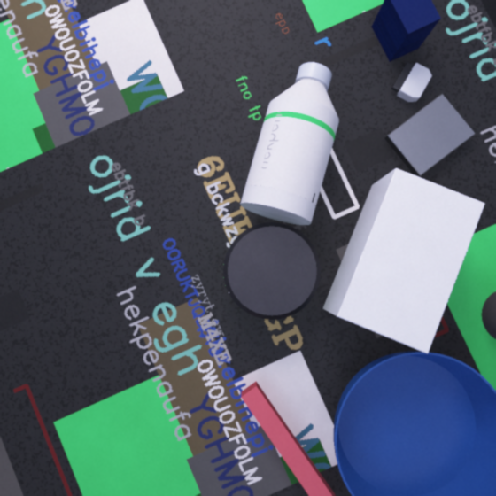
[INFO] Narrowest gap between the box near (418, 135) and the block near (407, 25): 5.3 cm
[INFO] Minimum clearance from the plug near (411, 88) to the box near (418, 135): 1.0 cm
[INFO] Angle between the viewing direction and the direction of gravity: 4 deg
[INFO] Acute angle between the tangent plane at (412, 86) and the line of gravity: 90 deg
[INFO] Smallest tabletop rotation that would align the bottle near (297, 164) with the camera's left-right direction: 74 deg
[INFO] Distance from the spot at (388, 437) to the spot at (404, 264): 16.8 cm
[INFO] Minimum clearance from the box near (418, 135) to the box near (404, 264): 2.2 cm
